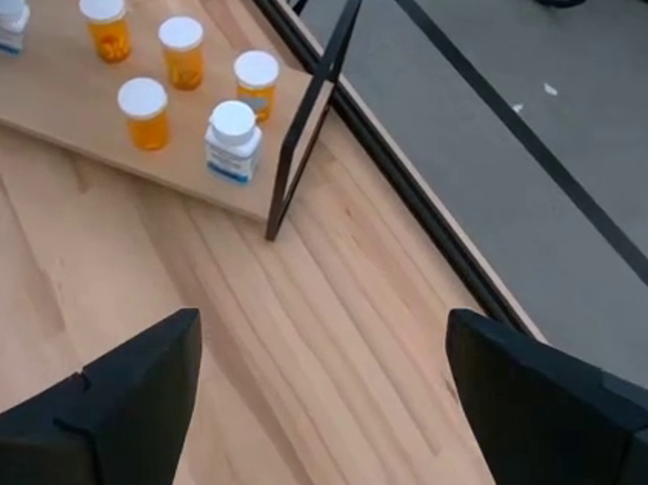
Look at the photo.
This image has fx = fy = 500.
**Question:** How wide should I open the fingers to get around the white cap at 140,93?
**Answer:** 45 millimetres.

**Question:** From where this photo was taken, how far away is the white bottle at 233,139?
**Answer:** 454 millimetres.

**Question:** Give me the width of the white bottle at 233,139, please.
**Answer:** 50 millimetres.

